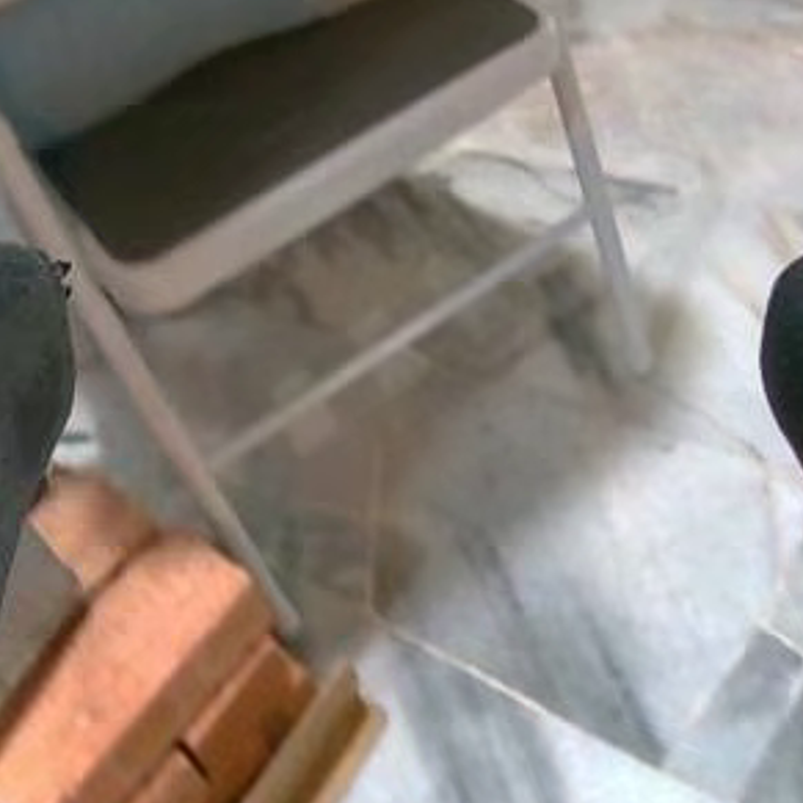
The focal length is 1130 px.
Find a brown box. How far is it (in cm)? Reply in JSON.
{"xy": [177, 622], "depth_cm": 74.3}
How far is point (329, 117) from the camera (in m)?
0.783
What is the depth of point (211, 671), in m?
0.749
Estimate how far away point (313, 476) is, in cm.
104.0
